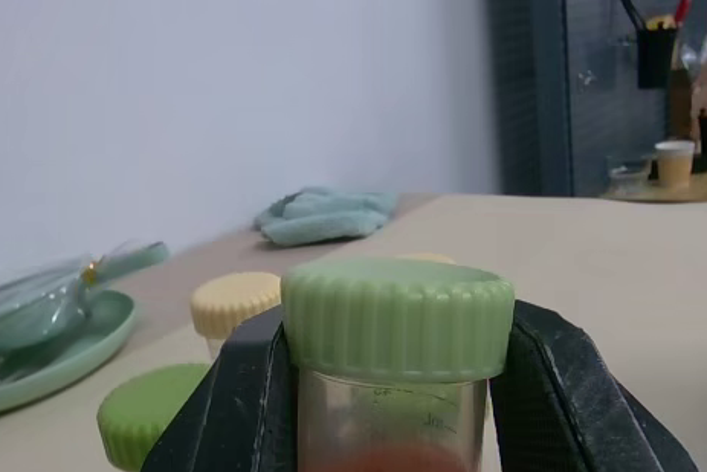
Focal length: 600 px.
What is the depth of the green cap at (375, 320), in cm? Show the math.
Actual size ≈ 3.0 cm
Edge pixels: (284, 320), (512, 320)
Size in the image = 512 - 284 = 228 px
Depth = focal length · actual size / size in the image = 600 · 3.0 / 228 = 7.9 cm
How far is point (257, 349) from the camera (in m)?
0.077
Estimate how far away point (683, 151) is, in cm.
121.0
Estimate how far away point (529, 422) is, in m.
0.073
